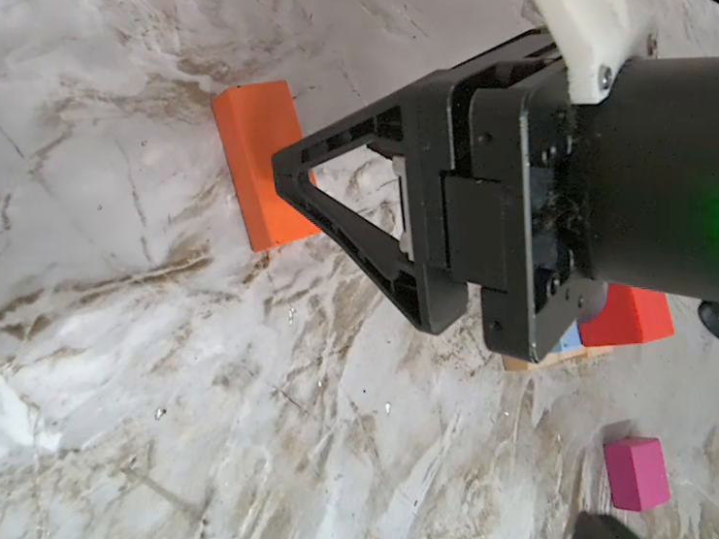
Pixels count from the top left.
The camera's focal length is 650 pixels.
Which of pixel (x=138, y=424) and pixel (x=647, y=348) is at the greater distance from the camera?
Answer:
pixel (x=647, y=348)
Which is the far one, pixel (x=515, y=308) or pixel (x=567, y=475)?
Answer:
pixel (x=567, y=475)
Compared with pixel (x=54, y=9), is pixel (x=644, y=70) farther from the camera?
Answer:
Nope
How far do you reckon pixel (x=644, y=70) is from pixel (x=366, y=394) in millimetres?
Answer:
164
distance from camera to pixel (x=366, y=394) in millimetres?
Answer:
284
